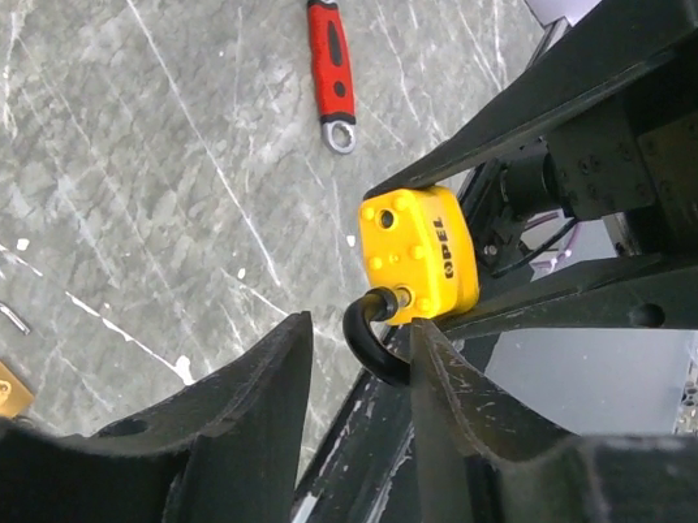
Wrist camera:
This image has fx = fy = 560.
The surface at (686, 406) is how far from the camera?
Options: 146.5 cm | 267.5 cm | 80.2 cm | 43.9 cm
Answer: 80.2 cm
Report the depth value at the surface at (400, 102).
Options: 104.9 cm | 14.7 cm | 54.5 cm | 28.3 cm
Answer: 54.5 cm
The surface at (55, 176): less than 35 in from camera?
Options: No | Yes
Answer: Yes
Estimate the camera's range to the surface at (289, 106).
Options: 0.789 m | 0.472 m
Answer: 0.472 m
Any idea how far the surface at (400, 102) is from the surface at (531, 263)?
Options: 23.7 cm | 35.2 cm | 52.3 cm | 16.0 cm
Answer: 23.7 cm
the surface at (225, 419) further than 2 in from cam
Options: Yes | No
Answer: Yes
